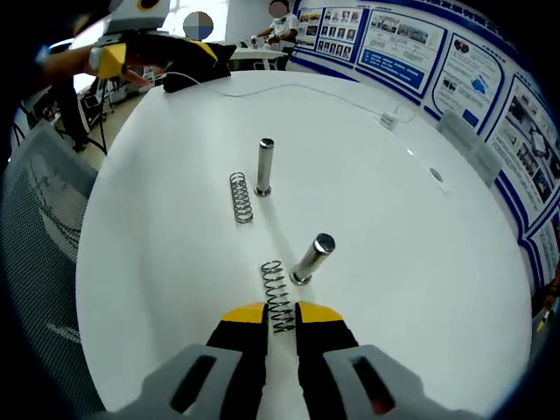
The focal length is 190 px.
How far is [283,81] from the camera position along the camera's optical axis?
46.2 centimetres

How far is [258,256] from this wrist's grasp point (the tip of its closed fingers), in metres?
0.041

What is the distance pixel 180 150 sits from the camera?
0.679 feet

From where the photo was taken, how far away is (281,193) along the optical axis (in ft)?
0.601

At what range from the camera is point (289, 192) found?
18.5 centimetres

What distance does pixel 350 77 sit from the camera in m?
2.103

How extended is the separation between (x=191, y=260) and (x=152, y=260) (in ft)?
0.121

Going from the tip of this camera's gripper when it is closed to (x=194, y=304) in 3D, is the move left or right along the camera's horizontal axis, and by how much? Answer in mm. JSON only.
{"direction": "left", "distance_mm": 68}

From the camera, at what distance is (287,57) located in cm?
169.1

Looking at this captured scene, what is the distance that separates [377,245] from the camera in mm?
163

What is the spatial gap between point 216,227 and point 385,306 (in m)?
0.162

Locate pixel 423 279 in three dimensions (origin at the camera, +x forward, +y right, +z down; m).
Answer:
(0.145, 0.147, 0.067)

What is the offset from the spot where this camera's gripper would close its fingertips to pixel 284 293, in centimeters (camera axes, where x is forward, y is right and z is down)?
(0.1, -0.3, -0.5)

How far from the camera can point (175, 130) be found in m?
0.237

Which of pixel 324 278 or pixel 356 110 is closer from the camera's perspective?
pixel 324 278

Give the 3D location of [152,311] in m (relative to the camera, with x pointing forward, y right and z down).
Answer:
(0.100, -0.099, 0.072)

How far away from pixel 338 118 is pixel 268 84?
0.828 feet

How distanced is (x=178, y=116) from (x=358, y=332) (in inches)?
15.94

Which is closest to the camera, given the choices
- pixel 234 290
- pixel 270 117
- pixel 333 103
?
pixel 234 290

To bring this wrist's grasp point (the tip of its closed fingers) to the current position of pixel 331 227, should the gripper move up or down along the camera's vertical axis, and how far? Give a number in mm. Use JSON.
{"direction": "up", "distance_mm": 52}

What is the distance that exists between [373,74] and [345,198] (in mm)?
2692

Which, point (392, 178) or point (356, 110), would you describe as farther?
point (356, 110)

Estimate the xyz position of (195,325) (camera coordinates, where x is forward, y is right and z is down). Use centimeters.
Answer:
(10.2, -6.2, 7.7)

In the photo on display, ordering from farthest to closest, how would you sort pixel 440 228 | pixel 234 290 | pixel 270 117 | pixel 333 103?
pixel 333 103 → pixel 270 117 → pixel 440 228 → pixel 234 290

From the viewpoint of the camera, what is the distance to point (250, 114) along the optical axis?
28.6 centimetres

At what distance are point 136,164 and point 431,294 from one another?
0.392 meters

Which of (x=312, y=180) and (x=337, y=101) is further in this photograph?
(x=337, y=101)
